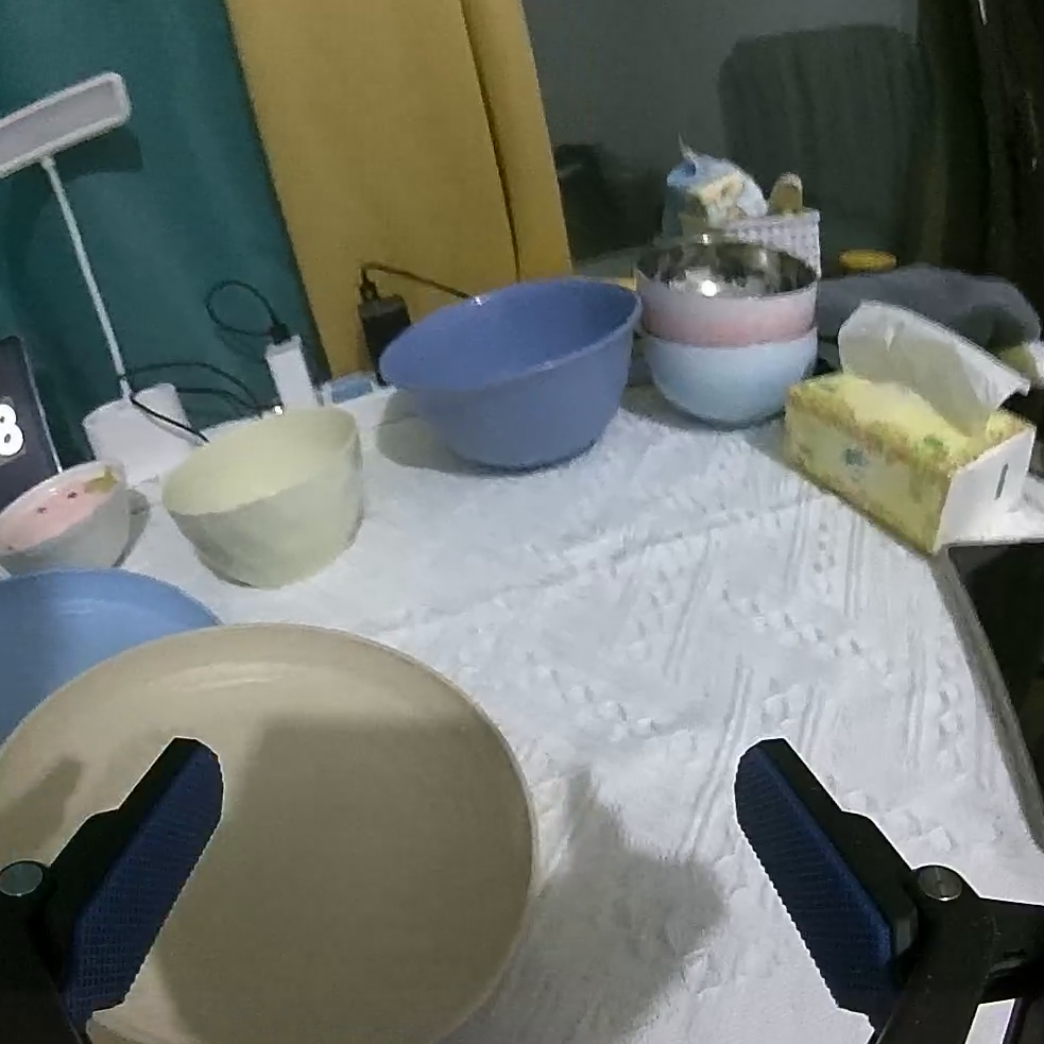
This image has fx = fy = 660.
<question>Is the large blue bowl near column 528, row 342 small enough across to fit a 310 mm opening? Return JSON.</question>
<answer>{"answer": true}</answer>
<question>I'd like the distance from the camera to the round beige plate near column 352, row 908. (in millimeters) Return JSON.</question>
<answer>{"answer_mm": 186}</answer>
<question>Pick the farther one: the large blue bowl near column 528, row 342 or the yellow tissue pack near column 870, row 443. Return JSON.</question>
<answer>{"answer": "large blue bowl"}</answer>
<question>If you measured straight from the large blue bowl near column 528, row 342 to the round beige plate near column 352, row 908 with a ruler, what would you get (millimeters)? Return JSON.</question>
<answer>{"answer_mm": 383}</answer>
